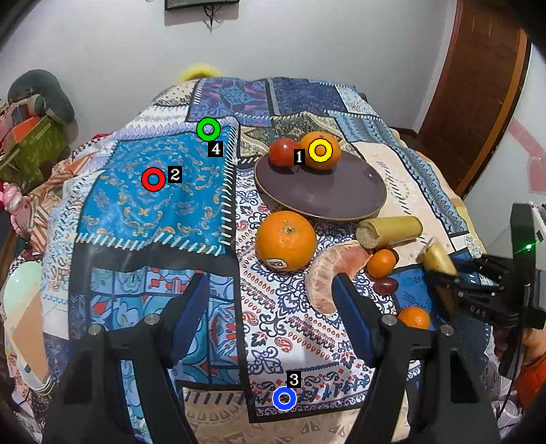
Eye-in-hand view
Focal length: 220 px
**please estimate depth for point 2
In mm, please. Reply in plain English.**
The distance between the camera and point 2 comes out to 256 mm.

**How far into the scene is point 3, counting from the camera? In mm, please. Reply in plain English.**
The camera sees point 3 at a depth of 129 mm.

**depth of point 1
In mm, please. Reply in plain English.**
Point 1 lies at roughly 294 mm from the camera.

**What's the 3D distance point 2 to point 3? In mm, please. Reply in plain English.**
The distance separating point 2 and point 3 is roughly 292 mm.

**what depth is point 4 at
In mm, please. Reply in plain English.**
The depth at point 4 is 379 mm.

